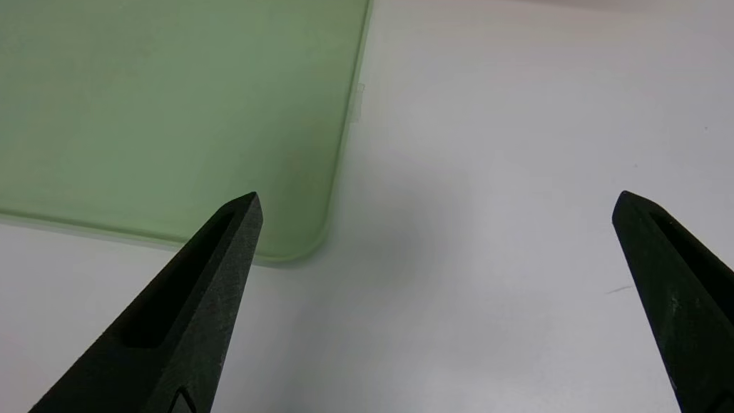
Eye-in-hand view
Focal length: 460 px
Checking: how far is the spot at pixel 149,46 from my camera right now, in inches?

Depth: 14.5 in.

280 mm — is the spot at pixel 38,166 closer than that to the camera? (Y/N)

N

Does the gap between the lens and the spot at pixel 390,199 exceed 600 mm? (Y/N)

N

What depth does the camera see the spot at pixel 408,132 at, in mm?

Estimated at 333 mm.

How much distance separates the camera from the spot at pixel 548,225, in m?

Close to 0.307 m.

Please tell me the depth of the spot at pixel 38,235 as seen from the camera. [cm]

Depth: 33.8 cm.

